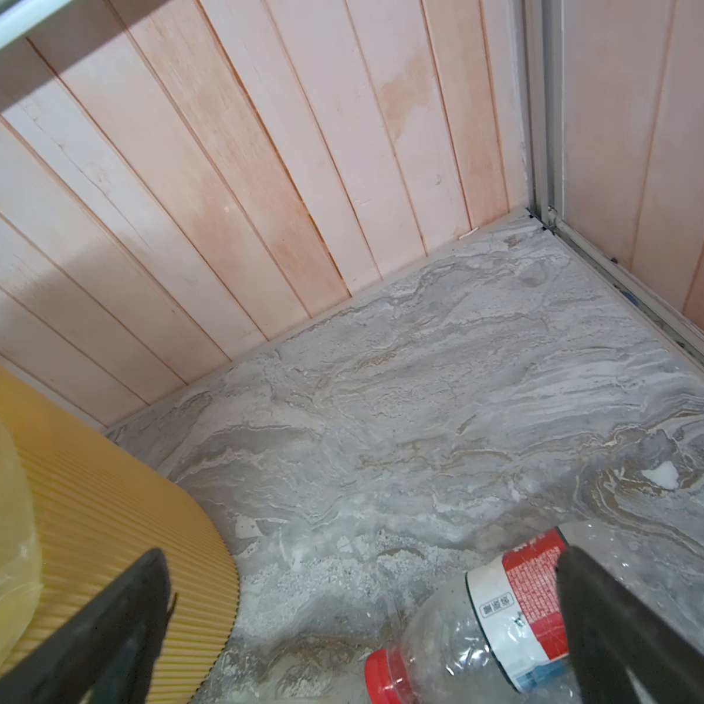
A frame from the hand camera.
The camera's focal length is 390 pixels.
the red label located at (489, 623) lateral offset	right by 7 cm
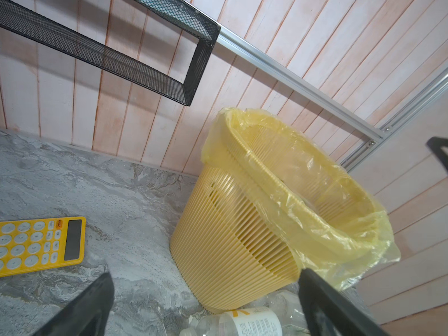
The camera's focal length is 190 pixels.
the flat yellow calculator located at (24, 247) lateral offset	left by 29 cm
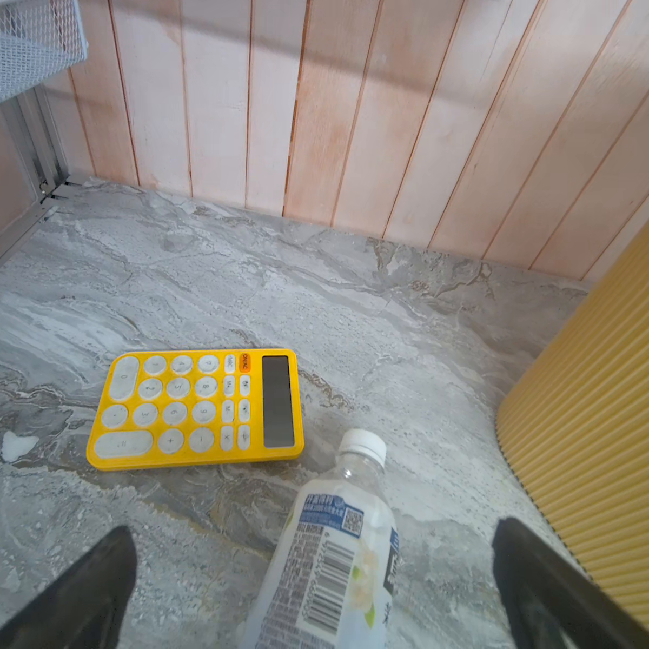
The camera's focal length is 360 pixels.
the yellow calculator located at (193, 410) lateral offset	left by 8 cm
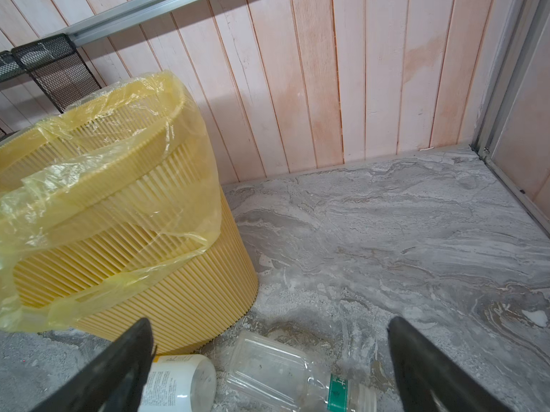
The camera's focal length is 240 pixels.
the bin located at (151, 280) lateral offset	left by 12 cm
